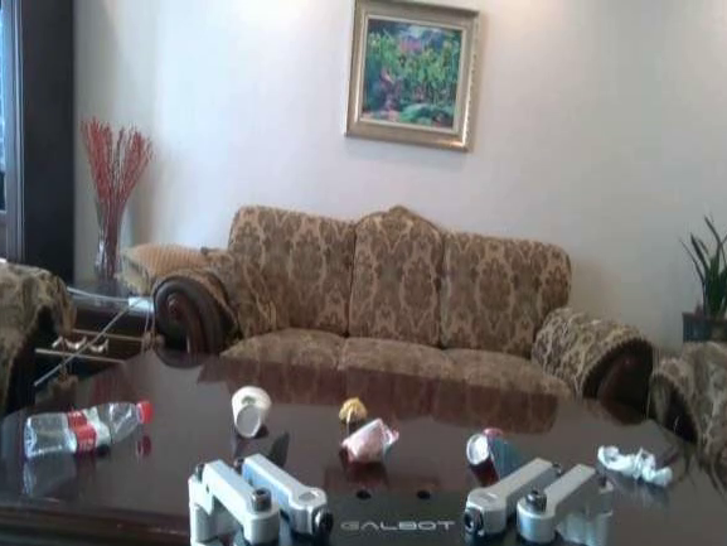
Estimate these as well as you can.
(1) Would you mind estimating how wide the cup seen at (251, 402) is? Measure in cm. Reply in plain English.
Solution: The width of the cup seen at (251, 402) is 7.2 cm.
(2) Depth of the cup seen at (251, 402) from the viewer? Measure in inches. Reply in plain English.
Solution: Looking through the camera, the cup seen at (251, 402) is about 35.0 in away.
